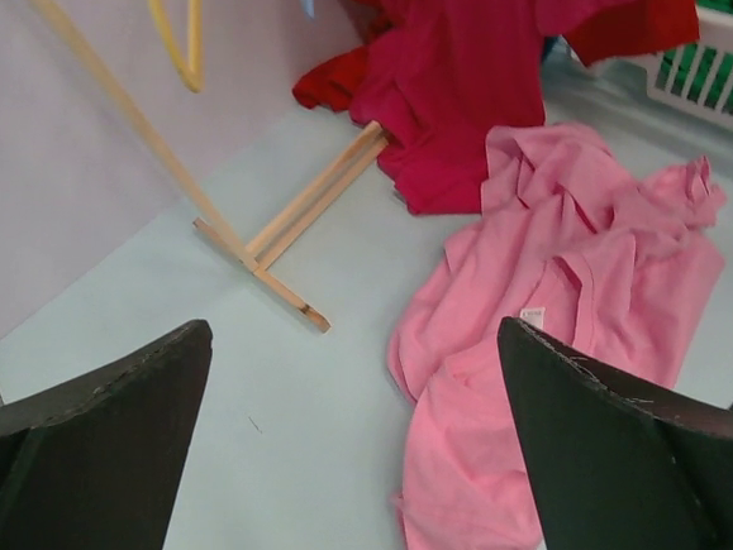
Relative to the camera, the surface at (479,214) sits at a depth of 62cm.
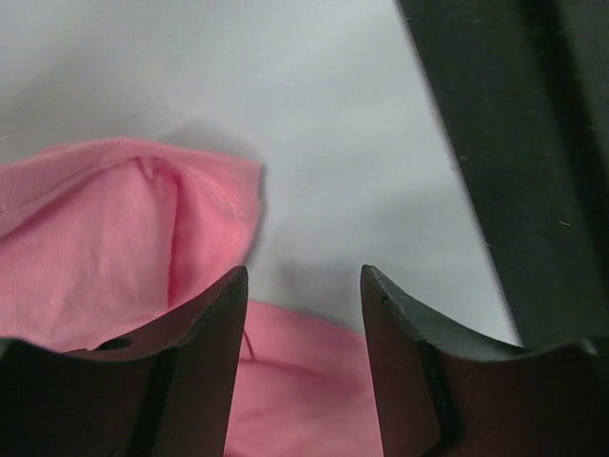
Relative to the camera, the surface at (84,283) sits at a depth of 15cm.
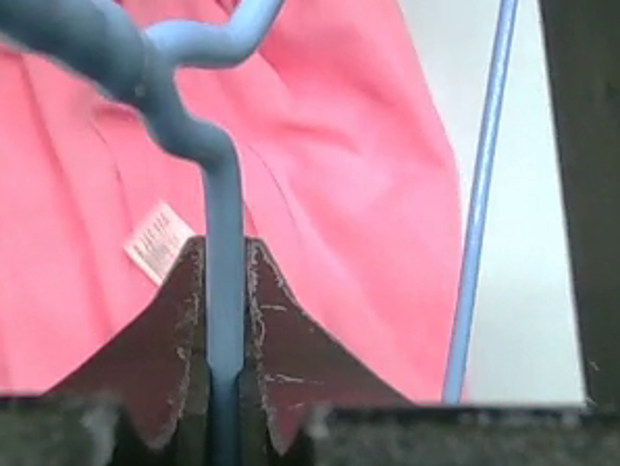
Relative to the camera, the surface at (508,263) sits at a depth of 35cm.
